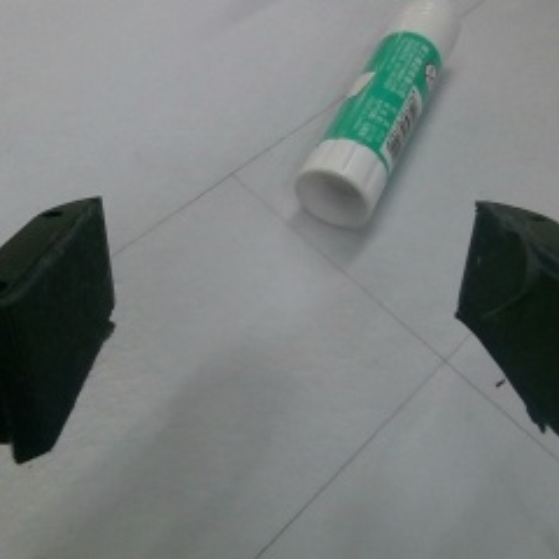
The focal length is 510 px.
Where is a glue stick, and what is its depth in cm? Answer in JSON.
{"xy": [341, 180], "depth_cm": 14.6}
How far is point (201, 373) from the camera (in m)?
0.14
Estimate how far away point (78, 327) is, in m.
0.09
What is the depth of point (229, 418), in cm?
13.6
